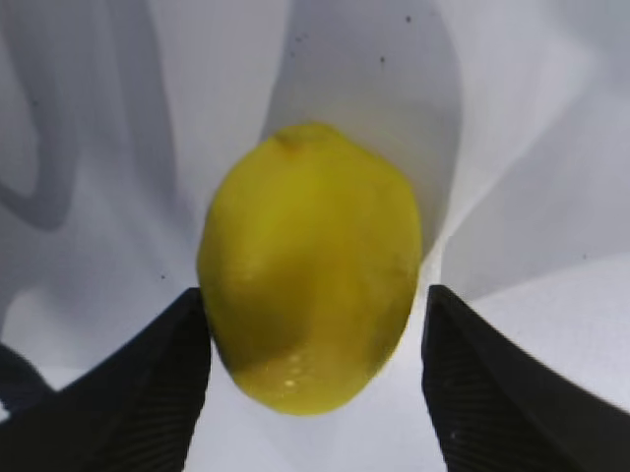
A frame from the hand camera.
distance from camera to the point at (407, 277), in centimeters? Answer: 11.2 cm from the camera.
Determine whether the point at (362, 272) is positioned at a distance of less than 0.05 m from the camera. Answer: nope
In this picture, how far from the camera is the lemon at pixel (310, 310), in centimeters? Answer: 10.2 cm or so.
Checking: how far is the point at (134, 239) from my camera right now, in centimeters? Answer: That's 18.4 cm.
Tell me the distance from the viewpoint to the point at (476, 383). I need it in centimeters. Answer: Close to 8.4 cm.
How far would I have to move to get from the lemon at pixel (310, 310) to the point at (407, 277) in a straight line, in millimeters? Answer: approx 25 mm
